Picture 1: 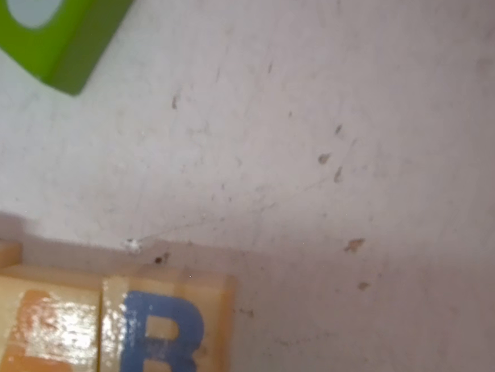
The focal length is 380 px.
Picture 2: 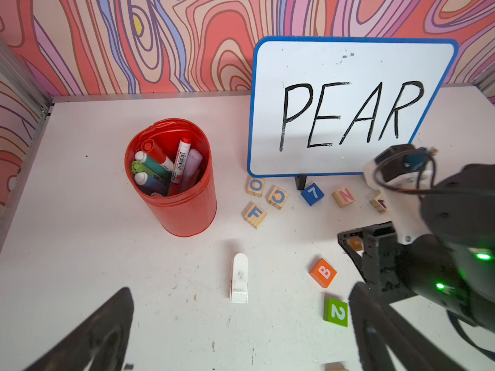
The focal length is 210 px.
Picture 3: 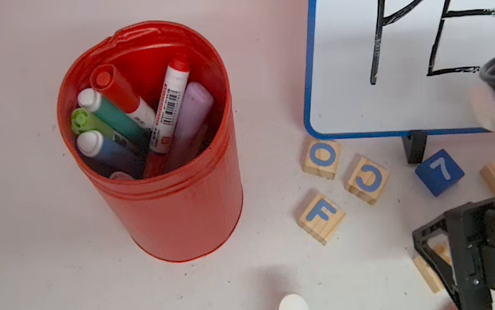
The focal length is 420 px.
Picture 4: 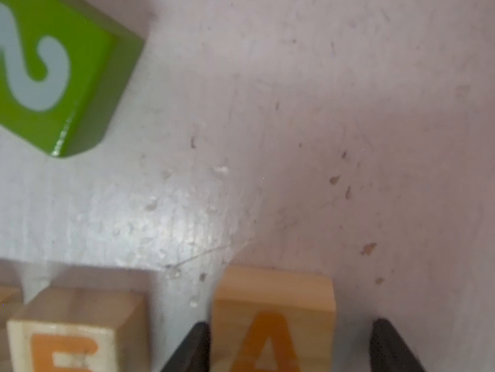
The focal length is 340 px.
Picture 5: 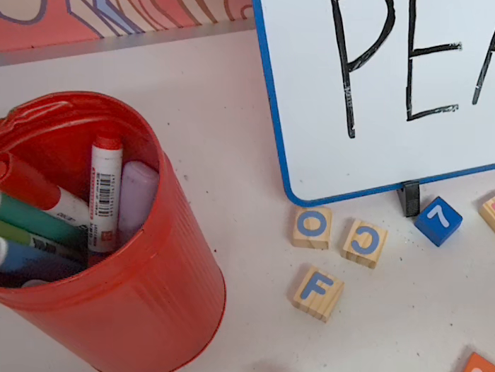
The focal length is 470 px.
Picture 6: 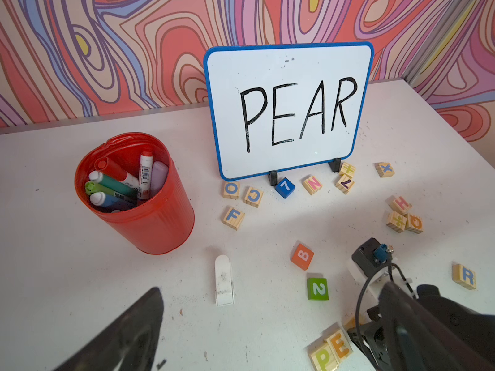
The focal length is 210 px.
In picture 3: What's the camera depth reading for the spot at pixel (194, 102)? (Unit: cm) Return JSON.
{"estimate_cm": 30.7}
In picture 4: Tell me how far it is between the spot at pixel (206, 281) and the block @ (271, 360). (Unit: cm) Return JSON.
{"estimate_cm": 2.9}
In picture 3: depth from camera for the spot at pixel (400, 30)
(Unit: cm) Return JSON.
{"estimate_cm": 33.8}
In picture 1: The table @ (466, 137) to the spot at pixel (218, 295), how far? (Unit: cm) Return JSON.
{"estimate_cm": 6.7}
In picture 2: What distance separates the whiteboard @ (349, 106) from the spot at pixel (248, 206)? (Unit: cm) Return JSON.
{"estimate_cm": 23.1}
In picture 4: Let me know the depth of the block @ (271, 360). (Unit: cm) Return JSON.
{"estimate_cm": 8.6}
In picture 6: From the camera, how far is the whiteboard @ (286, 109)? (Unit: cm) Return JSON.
{"estimate_cm": 36.9}
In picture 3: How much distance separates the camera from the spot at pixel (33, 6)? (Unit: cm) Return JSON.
{"estimate_cm": 49.0}
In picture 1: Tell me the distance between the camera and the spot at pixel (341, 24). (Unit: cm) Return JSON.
{"estimate_cm": 9.7}
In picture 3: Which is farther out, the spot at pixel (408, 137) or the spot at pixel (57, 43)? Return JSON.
{"estimate": "spot at pixel (57, 43)"}
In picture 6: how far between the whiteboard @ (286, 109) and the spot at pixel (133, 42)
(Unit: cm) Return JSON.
{"estimate_cm": 33.1}
